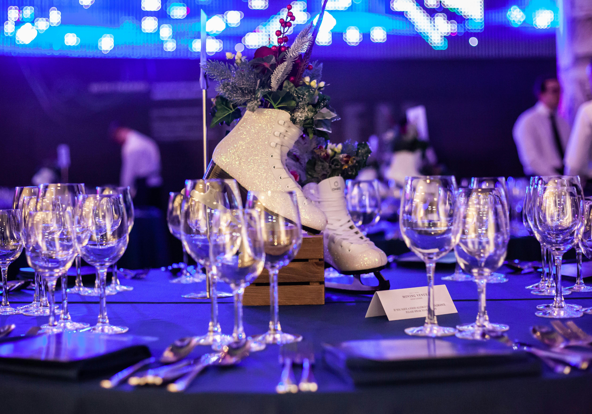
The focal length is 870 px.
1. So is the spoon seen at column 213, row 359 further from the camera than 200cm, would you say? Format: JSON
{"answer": false}
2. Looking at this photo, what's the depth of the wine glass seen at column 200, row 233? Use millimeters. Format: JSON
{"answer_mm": 1191}
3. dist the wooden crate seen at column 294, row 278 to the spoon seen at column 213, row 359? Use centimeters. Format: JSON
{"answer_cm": 36.3}
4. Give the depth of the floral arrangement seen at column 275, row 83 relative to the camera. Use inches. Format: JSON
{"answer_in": 56.2}
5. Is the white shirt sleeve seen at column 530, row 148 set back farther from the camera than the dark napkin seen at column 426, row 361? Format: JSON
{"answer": true}
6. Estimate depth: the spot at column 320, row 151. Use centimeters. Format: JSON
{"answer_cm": 159.2}
